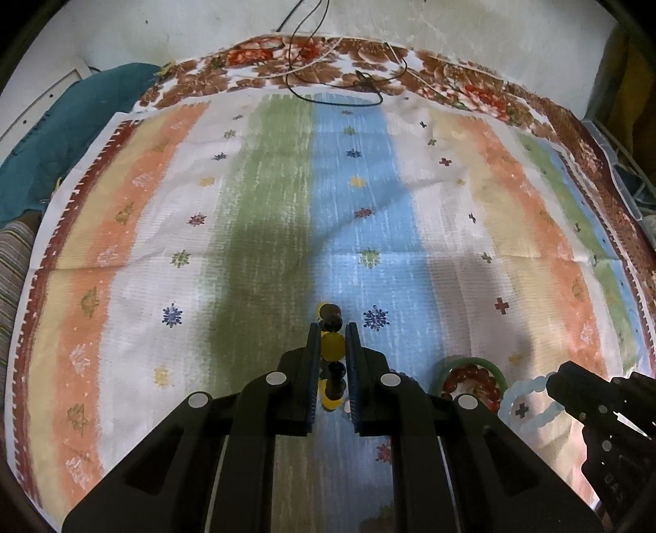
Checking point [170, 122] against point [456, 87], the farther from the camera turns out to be point [456, 87].
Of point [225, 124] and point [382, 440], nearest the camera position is point [382, 440].
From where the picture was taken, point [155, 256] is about 0.223 m away.
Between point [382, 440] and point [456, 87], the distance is 0.780 m.
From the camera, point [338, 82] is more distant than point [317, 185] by 0.177 m.
